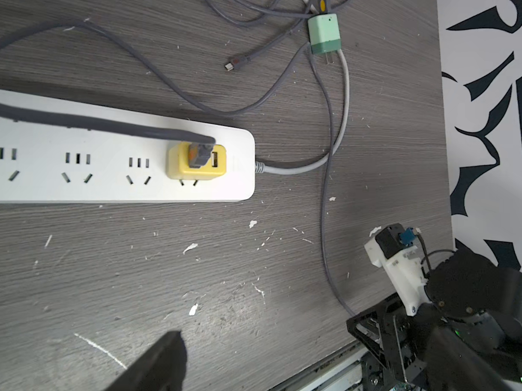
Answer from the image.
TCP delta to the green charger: 1.3 in right, then 3.7 in up, then 15.3 in forward.
